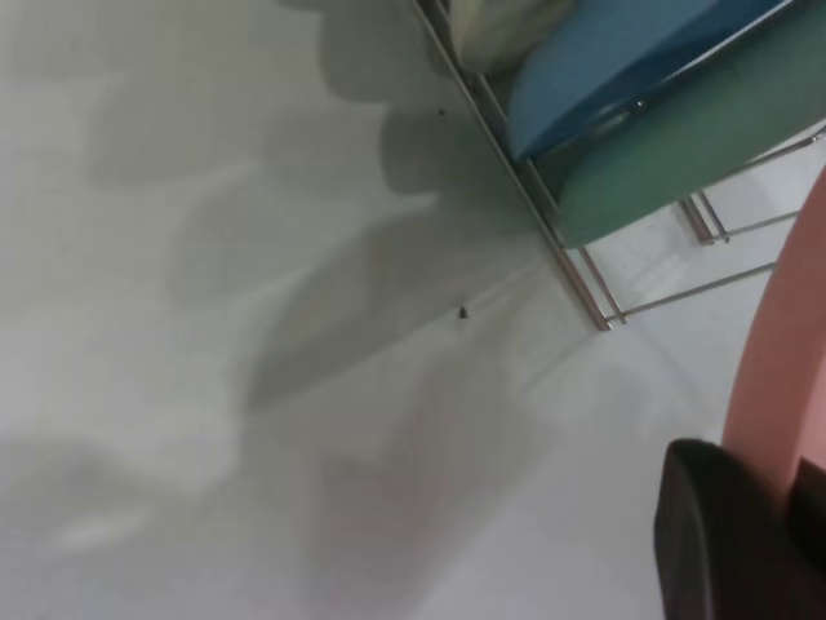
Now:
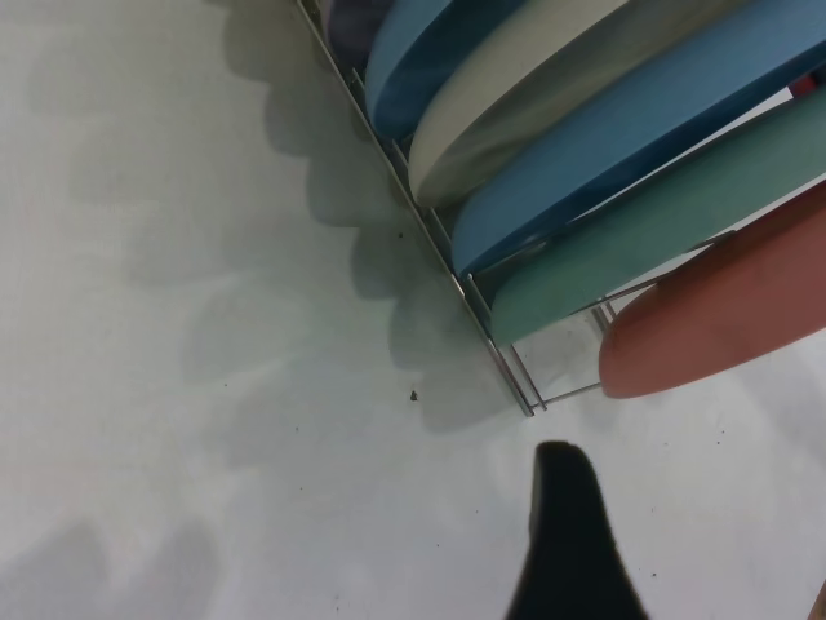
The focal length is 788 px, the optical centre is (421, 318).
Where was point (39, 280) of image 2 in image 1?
out of view
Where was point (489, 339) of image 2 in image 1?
[554, 239]
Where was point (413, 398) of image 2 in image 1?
[462, 317]
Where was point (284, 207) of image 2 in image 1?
[291, 79]
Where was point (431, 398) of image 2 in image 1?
[483, 317]
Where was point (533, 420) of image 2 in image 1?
[608, 335]
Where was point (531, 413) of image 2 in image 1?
[606, 328]
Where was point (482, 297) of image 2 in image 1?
[545, 187]
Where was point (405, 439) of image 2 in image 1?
[453, 367]
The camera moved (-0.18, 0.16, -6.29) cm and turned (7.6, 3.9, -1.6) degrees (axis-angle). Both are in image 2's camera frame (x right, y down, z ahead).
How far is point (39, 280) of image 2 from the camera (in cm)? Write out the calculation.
Match in image 1: out of view, so can't triangulate
Estimated depth ≈ 25.9 cm
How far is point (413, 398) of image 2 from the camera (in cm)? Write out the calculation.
Match in image 1: (462, 317)
Lens distortion: small
Corrected for the turn = (462, 317) rotated by (-7.6, -3.9, 1.6) degrees = (407, 422)
Disparity in y = 422 - 398 = 24 px
Pixels from centre = 422 - 318 = 104 px
Depth = (focal length * move down - pixels from centre * move ahead) / disparity = (788 * 0.16 - 104 * (-6.29)) / 24 = (126.08 - (-654.16)) / 24 = 780.24 / 24 = 32.5 cm
